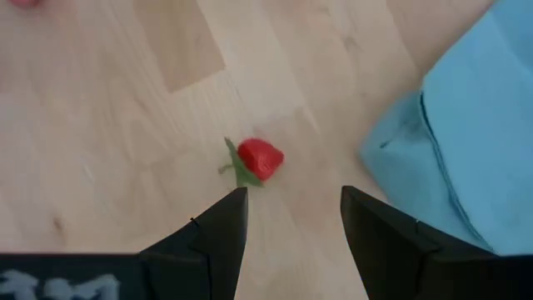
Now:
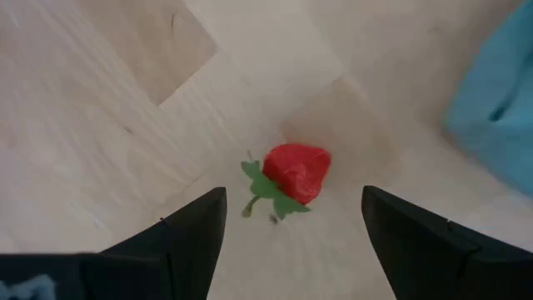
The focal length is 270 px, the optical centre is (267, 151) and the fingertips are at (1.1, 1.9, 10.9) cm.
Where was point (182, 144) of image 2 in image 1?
[180, 126]
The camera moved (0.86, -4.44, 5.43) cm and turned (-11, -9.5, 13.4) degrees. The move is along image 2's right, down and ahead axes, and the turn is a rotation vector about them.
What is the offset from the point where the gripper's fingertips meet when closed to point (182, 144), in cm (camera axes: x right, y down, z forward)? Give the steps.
In image 1: (180, 126)
Lens distortion: small
With the camera's turn undone = (180, 126) rotated by (11, 9.5, -13.4) degrees = (216, 90)
Shift in y = 90 - 144 = -54 px
Pixels from centre = 90 - 151 = -61 px
Depth = (focal length * move down - pixels from centre * move ahead) / shift = (270 * (-4.44) - (-61) * 5.43) / (-54) = (-1198.8 - (-331.23)) / (-54) = -867.57 / (-54) = 16.1 cm
Right of the camera = (x - centre x) * depth / focal length = (182 - 267) * 16.1 / 270 = -5.1 cm
Down from the camera = (y - centre y) * depth / focal length = (144 - 151) * 16.1 / 270 = -0.4 cm
From the fingertips = (right, down, depth) - fingertips = (-5.1, -0.4, 16.1) - (1.1, 1.9, 10.9) = (-6.2, -2.3, 5.2) cm
Between the fingers? no
